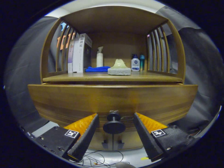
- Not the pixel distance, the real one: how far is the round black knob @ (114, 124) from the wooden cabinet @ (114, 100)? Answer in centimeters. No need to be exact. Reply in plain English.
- That's roughly 5 cm.
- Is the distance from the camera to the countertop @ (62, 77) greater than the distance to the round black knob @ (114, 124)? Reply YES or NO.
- YES
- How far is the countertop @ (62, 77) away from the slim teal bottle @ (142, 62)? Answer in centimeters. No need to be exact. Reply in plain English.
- Straight line: 50 cm.
